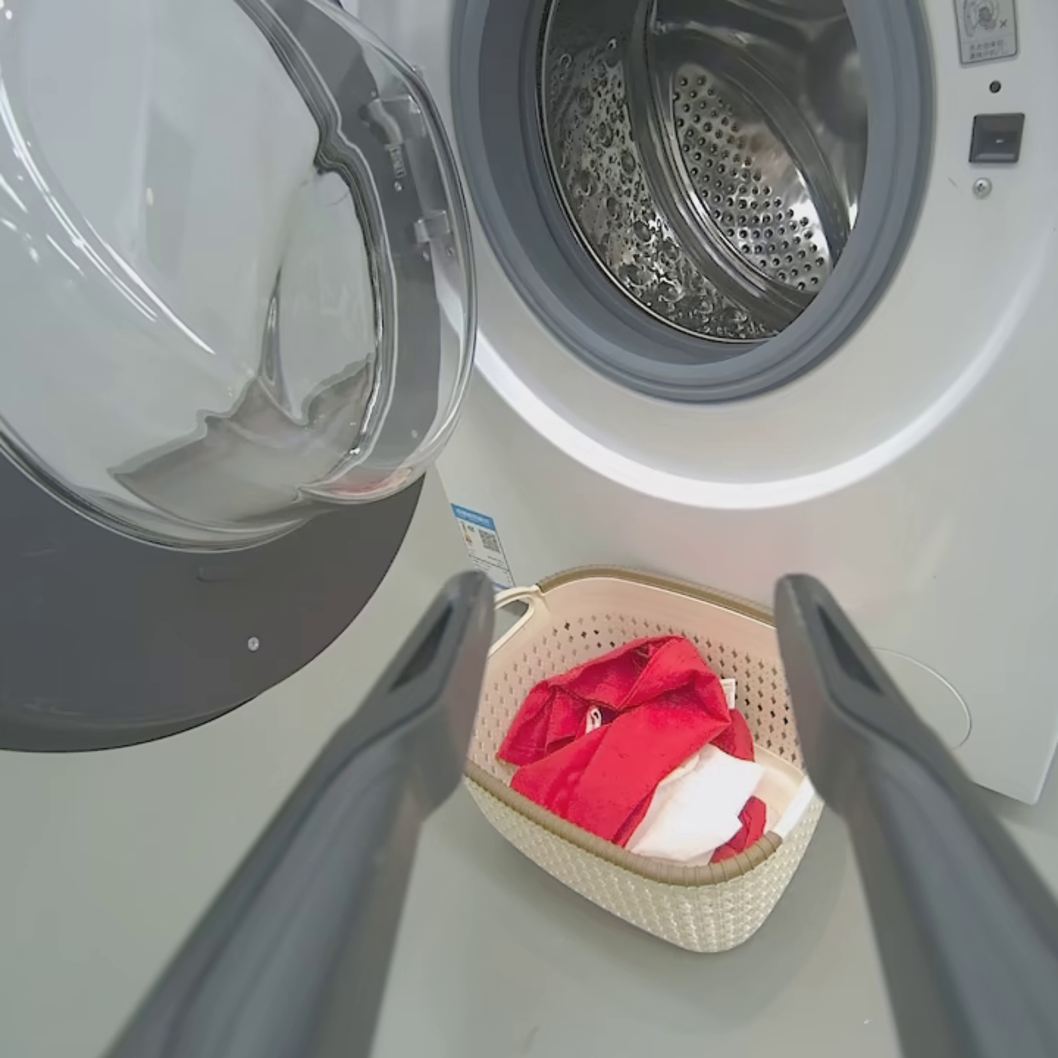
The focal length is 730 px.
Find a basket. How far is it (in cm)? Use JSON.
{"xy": [597, 607], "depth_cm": 63.7}
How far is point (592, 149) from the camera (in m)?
0.522
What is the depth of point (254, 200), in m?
0.302
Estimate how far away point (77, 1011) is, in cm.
53.0
